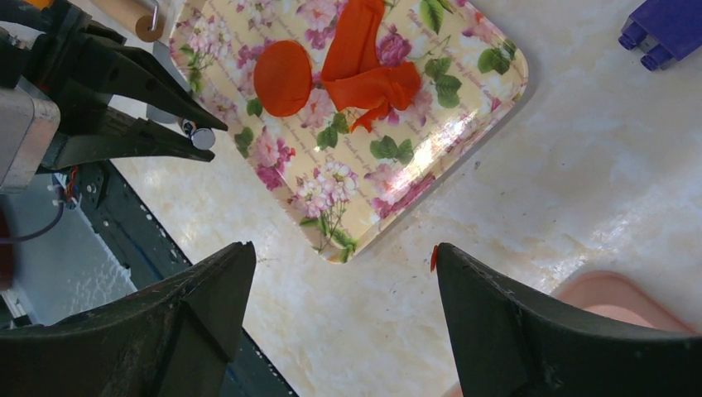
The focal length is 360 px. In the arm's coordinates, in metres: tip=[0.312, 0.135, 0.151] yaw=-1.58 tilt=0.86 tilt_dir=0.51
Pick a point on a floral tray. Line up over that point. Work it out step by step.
Floral tray: at (344, 179)
Where the gripper would land: (436, 205)
Error right in the picture ≈ -0.077 m
Error up in the picture ≈ 0.016 m
Picture right, in the arm's axes = (cos(yaw), sin(yaw)) = (cos(-1.58), sin(-1.58)) = (-0.009, -1.000)
Picture up, in the arm's axes = (-sin(yaw), cos(yaw)) = (1.000, -0.009)
Move = error right × picture right + error up × picture up = -0.077 × (-0.009, -1.000) + 0.016 × (1.000, -0.009) = (0.017, 0.077) m
Goal = tip + move = (0.312, 0.135) + (0.017, 0.077) = (0.329, 0.212) m
Length of the move = √(0.017² + 0.077²) = 0.079 m
Lined up already (within 0.02 m)? 0.079 ≥ 0.02, so no
